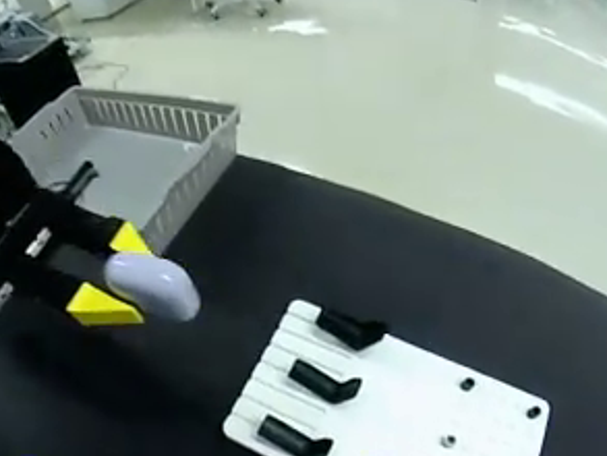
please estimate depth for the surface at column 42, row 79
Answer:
172.4 cm
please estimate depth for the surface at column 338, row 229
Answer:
52.5 cm
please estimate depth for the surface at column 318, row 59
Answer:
242.4 cm
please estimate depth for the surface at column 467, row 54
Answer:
252.2 cm
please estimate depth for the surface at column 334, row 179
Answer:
173.5 cm
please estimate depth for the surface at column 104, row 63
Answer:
263.3 cm
